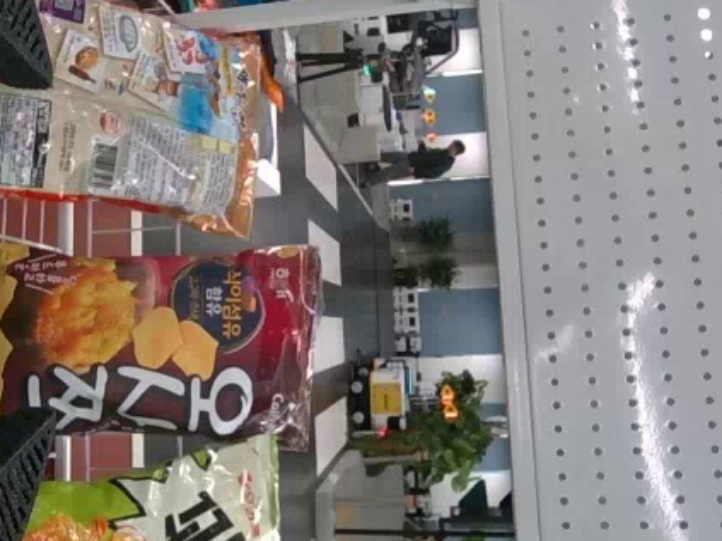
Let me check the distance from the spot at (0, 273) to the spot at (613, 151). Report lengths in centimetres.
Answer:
42.3 cm
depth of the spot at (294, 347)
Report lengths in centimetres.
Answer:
50.3 cm
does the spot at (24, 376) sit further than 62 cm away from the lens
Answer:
no
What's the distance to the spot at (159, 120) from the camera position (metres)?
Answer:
0.470 m
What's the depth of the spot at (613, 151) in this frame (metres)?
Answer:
0.478 m
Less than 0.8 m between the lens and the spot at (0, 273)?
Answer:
yes
